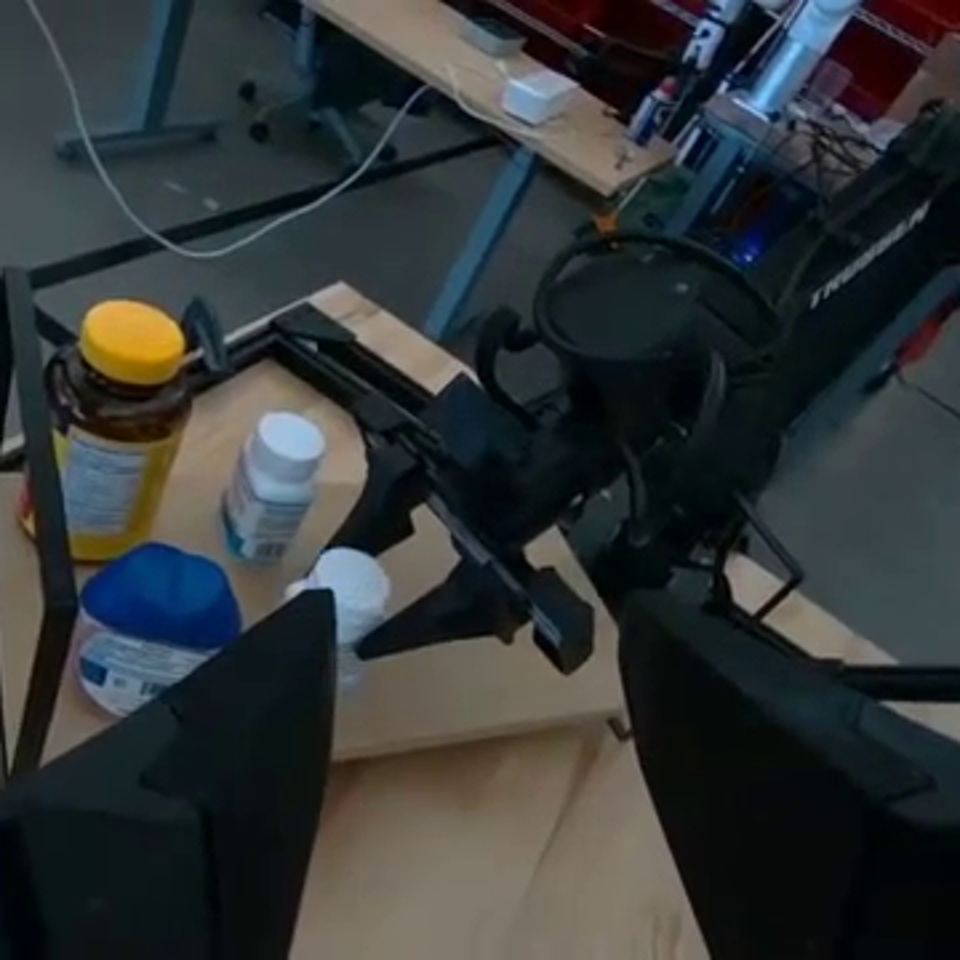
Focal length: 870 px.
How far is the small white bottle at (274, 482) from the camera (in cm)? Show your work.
True size ~ 9.1 cm
Edge pixels: (242, 558), (303, 416)
Size in the image = sqrt((303 - 242)**2 + (558 - 416)**2) = 155 px
Depth = focal length * true size / size in the image = 870 * 9.1 / 155 = 51.1 cm
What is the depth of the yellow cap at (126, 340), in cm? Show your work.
True size ~ 4.8 cm
Edge pixels: (81, 329), (182, 355)
Size in the image = sqrt((182 - 81)**2 + (355 - 329)**2) = 104 px
Depth = focal length * true size / size in the image = 870 * 4.8 / 104 = 40.2 cm
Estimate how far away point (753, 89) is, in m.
2.461
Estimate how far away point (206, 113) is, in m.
3.432
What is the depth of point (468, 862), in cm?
48.1
